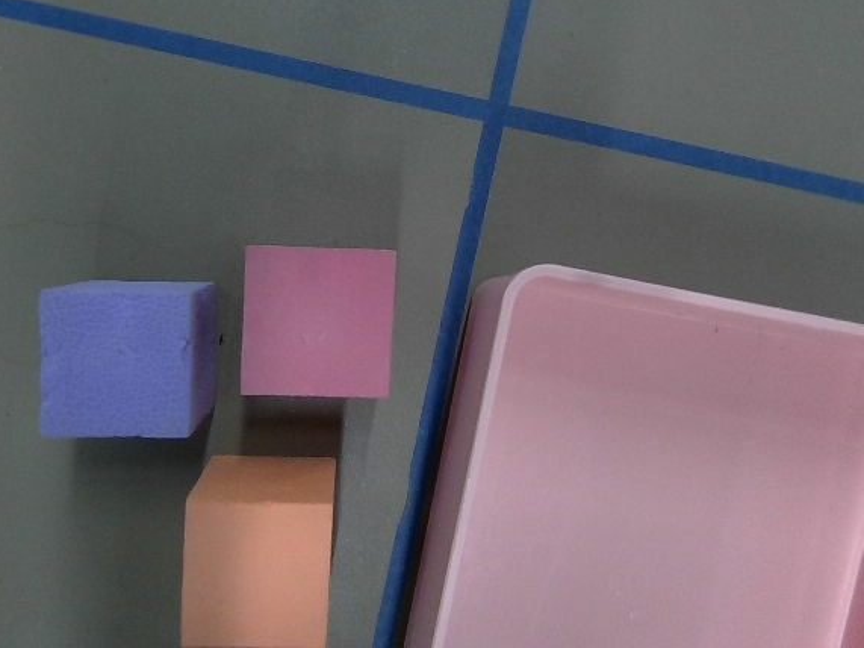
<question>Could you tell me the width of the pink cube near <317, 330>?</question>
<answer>5.9 cm.</answer>
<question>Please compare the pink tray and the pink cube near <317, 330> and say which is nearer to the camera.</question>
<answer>The pink cube.</answer>
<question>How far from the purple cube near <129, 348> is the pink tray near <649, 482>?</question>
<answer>25.2 cm.</answer>
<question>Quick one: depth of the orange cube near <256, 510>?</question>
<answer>28.1 cm.</answer>
